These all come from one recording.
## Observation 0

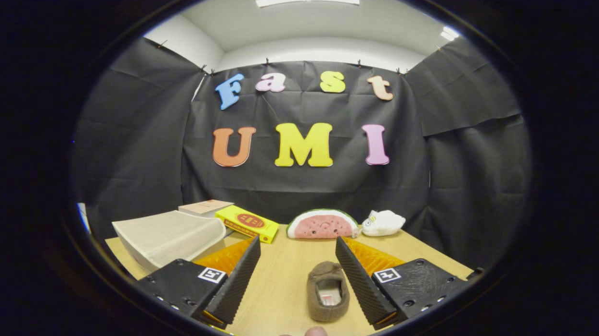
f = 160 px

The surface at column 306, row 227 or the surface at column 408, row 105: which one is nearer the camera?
surface at column 306, row 227
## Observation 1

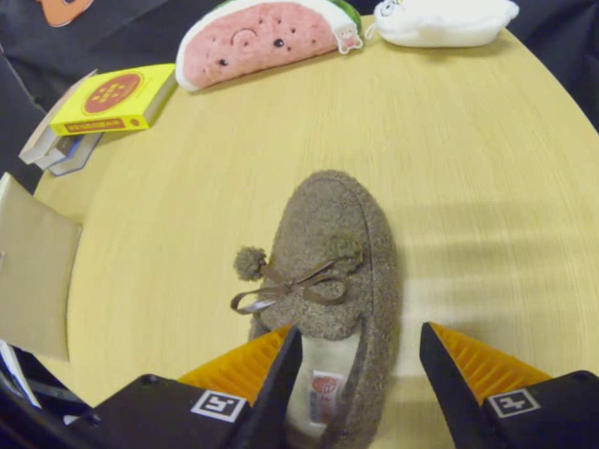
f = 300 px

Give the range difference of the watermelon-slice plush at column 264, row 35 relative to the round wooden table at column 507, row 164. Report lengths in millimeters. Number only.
127
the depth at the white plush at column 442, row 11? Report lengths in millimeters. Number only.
246
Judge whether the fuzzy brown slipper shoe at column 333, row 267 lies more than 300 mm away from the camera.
no
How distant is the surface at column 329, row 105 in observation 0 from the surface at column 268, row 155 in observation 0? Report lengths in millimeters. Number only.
570
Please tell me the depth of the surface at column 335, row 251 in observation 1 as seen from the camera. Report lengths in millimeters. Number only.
177
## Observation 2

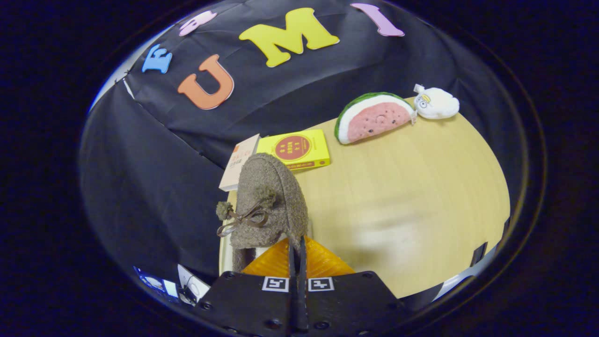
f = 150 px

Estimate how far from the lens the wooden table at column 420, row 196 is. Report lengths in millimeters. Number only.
315
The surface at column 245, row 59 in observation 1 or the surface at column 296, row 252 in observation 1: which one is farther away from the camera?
surface at column 245, row 59 in observation 1
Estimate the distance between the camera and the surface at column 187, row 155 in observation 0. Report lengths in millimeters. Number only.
964
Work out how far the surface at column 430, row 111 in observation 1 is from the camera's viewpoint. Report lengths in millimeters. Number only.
277
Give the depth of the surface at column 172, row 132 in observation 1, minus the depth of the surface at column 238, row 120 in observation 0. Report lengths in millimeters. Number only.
-590
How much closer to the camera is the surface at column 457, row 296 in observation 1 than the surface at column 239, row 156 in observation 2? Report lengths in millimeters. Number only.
455
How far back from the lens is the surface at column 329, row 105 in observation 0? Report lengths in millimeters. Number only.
973
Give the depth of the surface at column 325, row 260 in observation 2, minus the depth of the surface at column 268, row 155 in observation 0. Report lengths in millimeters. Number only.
-890
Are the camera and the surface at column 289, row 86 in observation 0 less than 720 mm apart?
no
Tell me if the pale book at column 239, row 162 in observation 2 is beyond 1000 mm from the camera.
no
